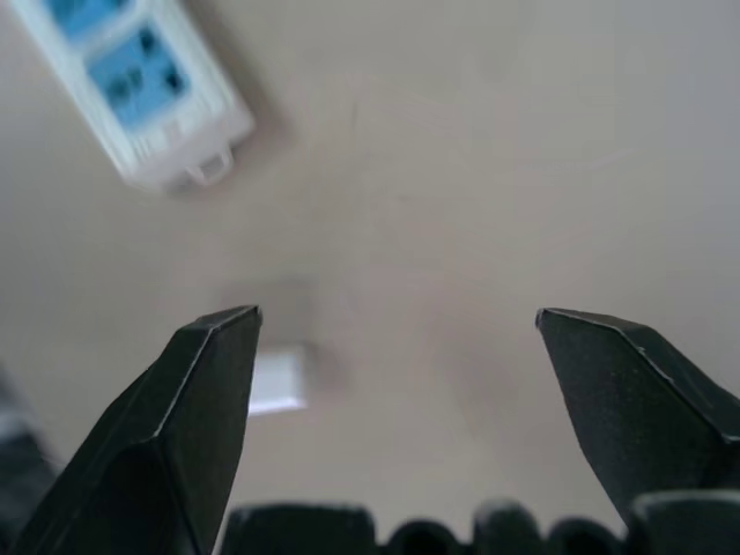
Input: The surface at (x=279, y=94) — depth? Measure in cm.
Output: Maybe 20.9 centimetres.
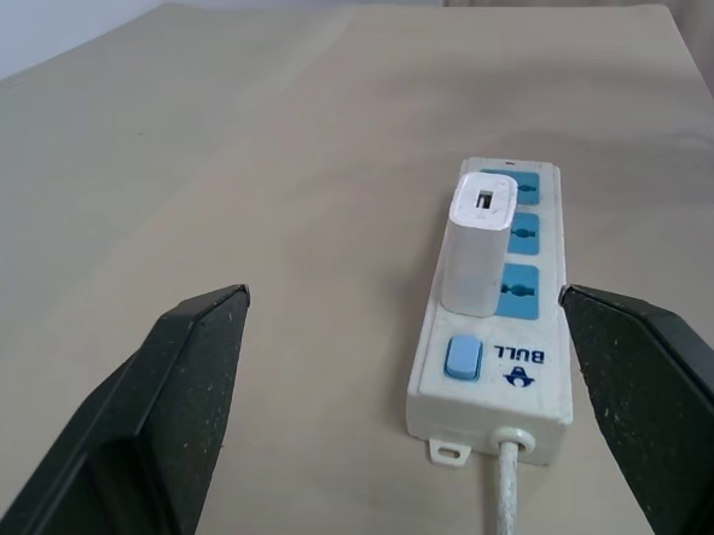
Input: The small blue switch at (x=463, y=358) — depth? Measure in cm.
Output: Maybe 16.5 centimetres.
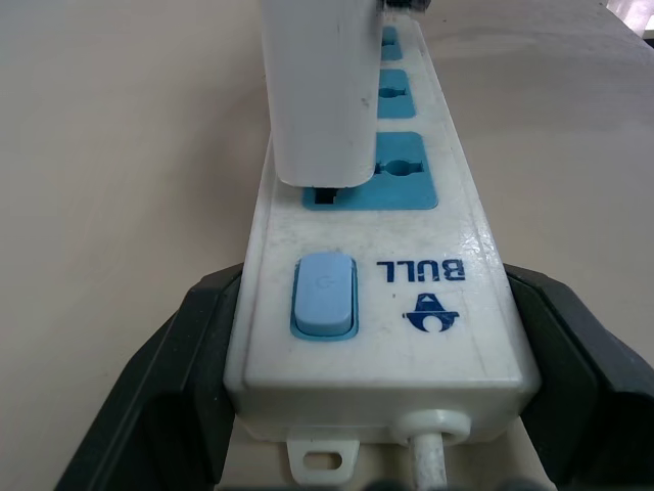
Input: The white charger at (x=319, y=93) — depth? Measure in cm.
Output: Maybe 7.4 centimetres.
